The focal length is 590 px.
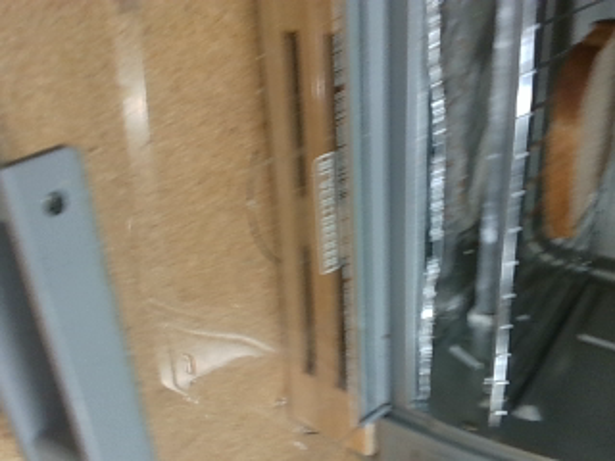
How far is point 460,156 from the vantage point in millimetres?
374

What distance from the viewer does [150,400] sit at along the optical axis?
0.29 meters

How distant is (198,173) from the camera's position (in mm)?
283

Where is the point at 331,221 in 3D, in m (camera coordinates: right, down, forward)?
(0.007, -0.003, 0.292)

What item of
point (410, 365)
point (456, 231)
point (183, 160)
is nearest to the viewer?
point (183, 160)

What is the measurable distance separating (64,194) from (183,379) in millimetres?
175

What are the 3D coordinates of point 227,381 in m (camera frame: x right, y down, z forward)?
(-0.050, 0.087, 0.334)

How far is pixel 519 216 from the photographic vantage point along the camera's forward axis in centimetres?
27.0

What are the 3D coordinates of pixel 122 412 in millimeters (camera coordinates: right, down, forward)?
(-62, 59, 189)

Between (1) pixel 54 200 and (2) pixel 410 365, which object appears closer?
(1) pixel 54 200

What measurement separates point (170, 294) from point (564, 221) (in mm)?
201

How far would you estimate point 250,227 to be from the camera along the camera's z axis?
320mm

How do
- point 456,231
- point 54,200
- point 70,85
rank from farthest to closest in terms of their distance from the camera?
point 456,231, point 70,85, point 54,200

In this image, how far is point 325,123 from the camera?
0.27 metres

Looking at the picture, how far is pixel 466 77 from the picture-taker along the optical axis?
35.4cm

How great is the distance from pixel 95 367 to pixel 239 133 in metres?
0.15

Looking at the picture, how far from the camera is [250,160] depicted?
30.8 cm

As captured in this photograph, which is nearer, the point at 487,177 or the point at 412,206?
the point at 412,206

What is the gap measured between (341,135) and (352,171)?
1.9 centimetres

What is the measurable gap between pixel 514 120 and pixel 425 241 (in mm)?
80

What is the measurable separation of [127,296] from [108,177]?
0.186 ft

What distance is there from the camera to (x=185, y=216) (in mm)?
282

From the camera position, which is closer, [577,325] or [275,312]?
[275,312]
